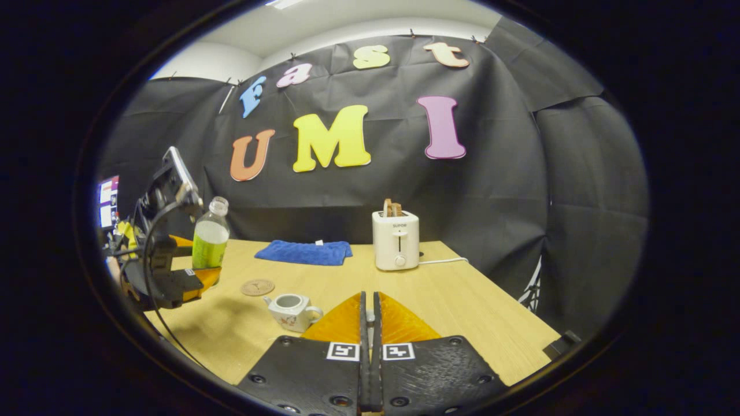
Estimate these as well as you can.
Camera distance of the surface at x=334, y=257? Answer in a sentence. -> I'd estimate 0.636 metres.
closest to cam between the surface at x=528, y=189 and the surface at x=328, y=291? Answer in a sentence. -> The surface at x=328, y=291 is closest.
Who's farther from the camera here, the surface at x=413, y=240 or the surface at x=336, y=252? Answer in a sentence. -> The farther one is the surface at x=336, y=252.
